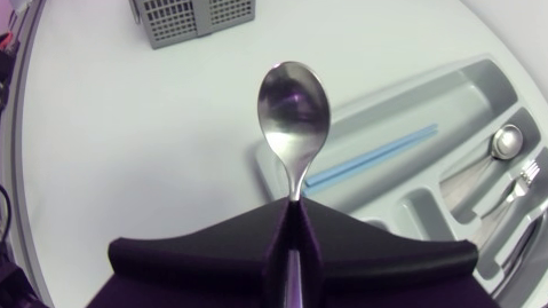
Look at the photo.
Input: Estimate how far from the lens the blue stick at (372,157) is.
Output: About 9.5 inches.
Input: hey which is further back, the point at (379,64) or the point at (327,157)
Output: My answer is the point at (379,64).
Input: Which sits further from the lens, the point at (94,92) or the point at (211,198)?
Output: The point at (94,92), I'd say.
